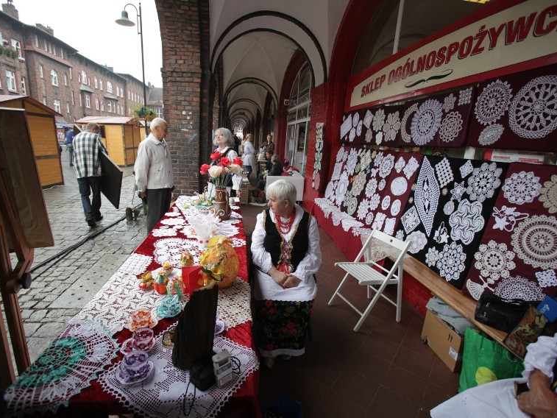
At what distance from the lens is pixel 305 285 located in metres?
2.30

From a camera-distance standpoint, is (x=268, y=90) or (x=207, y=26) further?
(x=268, y=90)

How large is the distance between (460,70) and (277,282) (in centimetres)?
300

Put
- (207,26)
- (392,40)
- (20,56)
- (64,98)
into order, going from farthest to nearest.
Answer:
(64,98), (20,56), (207,26), (392,40)

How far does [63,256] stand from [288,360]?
353 centimetres

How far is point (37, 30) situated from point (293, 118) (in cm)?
2257

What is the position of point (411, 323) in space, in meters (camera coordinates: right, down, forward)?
(1.49, 1.28, 3.09)

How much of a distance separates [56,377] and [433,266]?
3.22m

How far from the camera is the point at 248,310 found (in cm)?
166

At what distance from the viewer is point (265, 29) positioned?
6.77 metres

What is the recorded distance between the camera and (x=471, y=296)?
2539mm

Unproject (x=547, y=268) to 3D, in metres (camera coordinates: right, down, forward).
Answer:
(2.03, 0.45, 2.11)

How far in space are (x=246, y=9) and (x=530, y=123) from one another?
5.80 metres

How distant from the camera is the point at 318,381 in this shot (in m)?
2.26

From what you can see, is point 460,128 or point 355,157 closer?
point 460,128

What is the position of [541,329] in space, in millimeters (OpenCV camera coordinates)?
(1625, 743, 1721)

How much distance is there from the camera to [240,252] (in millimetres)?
2461

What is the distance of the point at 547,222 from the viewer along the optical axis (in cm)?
214

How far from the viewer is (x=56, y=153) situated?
26.7 feet

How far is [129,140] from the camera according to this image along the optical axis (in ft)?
46.8

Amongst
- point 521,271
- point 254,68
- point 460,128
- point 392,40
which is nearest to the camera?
point 521,271

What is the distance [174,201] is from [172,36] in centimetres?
375
